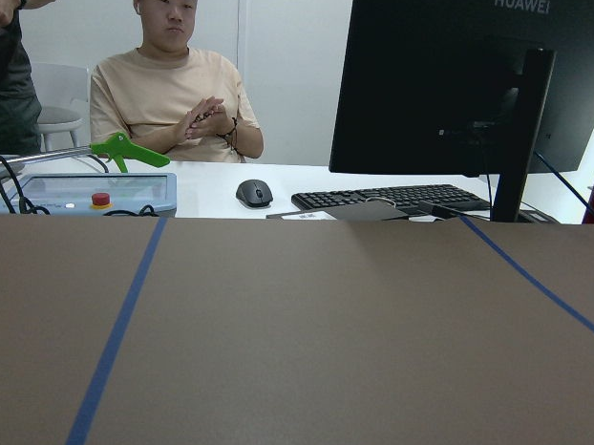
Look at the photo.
Tell me the distance from the viewpoint to the spot at pixel <387, 297>. Give it in cm.
41.9

Estimate the camera's range to the spot at pixel <142, 362>. Give it in cm.
31.0

Where along the depth axis is the monitor seen at <460, 81>, counting from the camera? Give it in cm.
67.6

